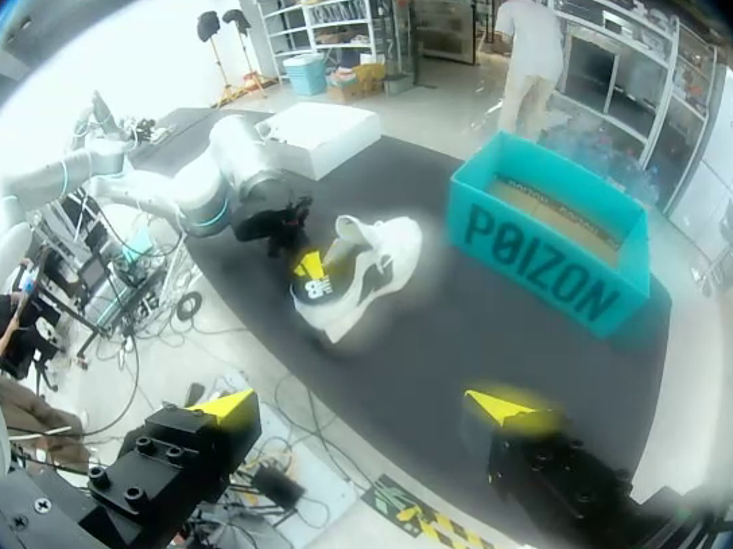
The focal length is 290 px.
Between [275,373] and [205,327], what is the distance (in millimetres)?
548

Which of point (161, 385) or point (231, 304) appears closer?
point (231, 304)

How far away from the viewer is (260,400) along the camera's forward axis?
1.11 m

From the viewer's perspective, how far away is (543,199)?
611mm

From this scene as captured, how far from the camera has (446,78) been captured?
3.46 m

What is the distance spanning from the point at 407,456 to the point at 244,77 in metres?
5.58

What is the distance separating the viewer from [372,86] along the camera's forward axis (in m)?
3.00

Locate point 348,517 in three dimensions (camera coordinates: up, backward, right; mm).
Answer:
(-946, -810, -69)

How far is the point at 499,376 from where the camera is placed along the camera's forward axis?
40.8cm

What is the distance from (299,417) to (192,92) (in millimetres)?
4812

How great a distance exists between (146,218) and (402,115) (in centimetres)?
284.8

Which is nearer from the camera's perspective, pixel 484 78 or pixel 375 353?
pixel 375 353

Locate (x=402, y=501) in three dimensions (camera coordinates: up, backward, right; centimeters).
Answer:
(-88.2, -84.5, 14.4)

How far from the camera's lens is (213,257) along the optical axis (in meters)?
0.64

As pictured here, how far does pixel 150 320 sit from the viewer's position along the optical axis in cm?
147.4

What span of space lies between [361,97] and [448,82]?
140.3cm

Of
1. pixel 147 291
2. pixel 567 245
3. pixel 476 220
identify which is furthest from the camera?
pixel 147 291

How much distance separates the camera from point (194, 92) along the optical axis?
3.24m

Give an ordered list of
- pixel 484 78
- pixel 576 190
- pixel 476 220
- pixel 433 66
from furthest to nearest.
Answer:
pixel 433 66 → pixel 484 78 → pixel 576 190 → pixel 476 220

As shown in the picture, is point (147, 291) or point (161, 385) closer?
point (161, 385)

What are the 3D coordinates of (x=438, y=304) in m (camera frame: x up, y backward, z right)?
(-0.053, -0.497, 0.129)

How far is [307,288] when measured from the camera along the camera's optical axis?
1.366 ft

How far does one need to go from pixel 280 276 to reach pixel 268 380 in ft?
2.73
